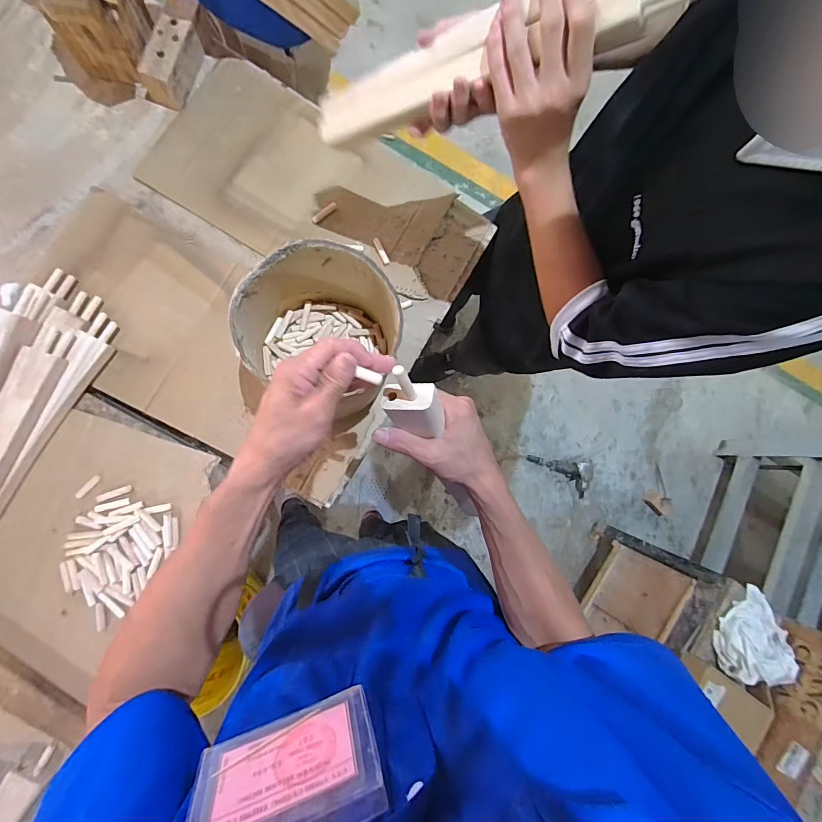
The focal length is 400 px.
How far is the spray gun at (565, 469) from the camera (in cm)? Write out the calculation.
Edge pixels: (526, 455), (584, 497)
Actual span ≈ 27.3 cm
Apparent span = √((584 − 526)² + (497 − 455)²) = 72 px
Distance from the camera = focal length × actual span ÷ apparent span = 400 × 27.3 ÷ 72 = 151.7 cm
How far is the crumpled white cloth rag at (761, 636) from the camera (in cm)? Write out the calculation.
Edge pixels: (750, 584), (750, 686)
Actual span ≈ 24.3 cm
Apparent span = 686 − 584 = 102 px
Distance from the camera = focal length × actual span ÷ apparent span = 400 × 24.3 ÷ 102 = 95.3 cm
